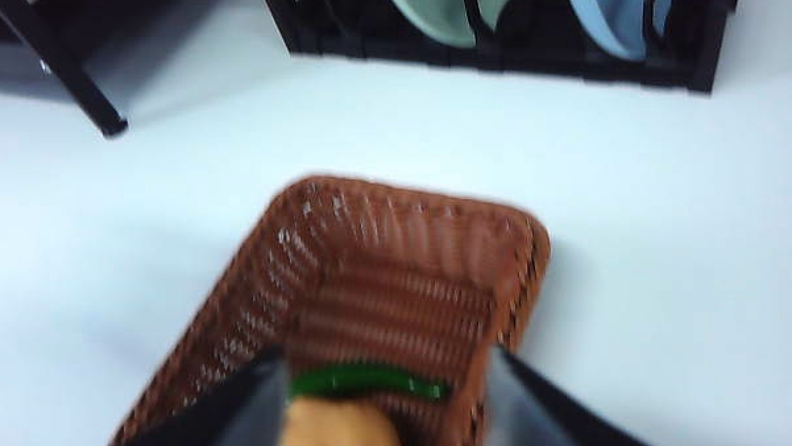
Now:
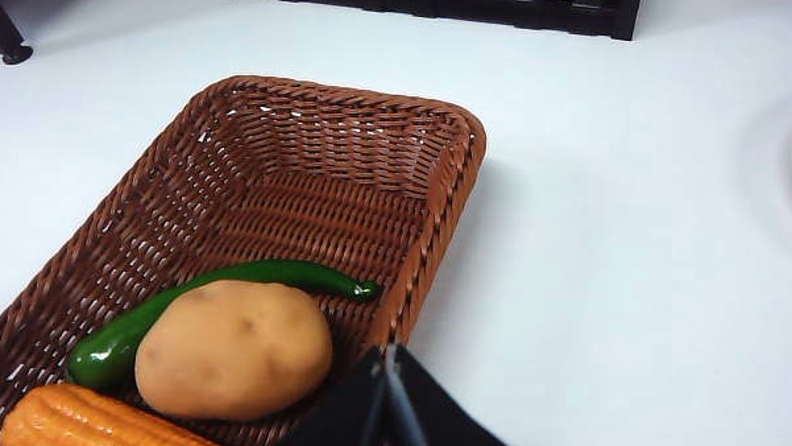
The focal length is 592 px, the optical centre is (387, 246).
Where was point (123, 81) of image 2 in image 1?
[209, 154]
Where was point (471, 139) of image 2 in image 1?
[533, 247]
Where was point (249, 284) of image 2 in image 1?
[327, 406]
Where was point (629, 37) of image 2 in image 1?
[708, 89]
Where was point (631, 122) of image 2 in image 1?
[708, 192]
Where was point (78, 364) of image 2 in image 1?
out of view
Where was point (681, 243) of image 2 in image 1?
[757, 338]
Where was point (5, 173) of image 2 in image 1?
[114, 254]
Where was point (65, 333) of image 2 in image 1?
hidden
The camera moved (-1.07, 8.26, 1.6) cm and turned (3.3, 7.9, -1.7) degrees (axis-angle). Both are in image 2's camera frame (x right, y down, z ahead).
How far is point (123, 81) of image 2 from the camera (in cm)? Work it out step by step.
Same point in image 1: (209, 154)
Lens distortion: small
With the camera's turn undone = (209, 154) rotated by (-3.3, -7.9, 1.7) degrees = (120, 178)
Disparity in y = 178 - 81 = 97 px
Pixels from centre = 178 - 246 = -68 px
Depth = (focal length * move down - pixels from centre * move ahead) / disparity = (592 * 8.26 - (-68) * 1.6) / 97 = (4889.92 - (-108.8)) / 97 = 4998.72 / 97 = 51.5 cm
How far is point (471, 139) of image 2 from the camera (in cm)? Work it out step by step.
Same point in image 1: (533, 247)
Lens distortion: small
With the camera's turn undone = (533, 247) rotated by (-3.3, -7.9, 1.7) degrees = (448, 284)
Disparity in y = 284 - 139 = 145 px
Pixels from centre = 284 - 246 = 38 px
Depth = (focal length * move down - pixels from centre * move ahead) / disparity = (592 * 8.26 - 38 * 1.6) / 145 = (4889.92 - 60.8) / 145 = 4829.12 / 145 = 33.3 cm
